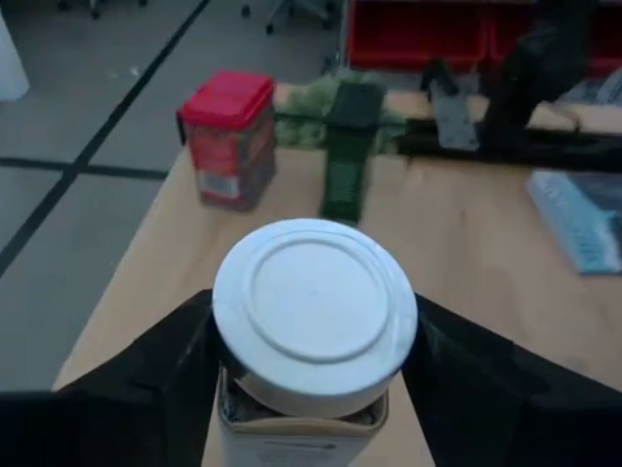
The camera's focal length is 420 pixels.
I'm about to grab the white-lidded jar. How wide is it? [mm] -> 43
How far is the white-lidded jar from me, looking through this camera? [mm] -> 87
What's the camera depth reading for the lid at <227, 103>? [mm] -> 273
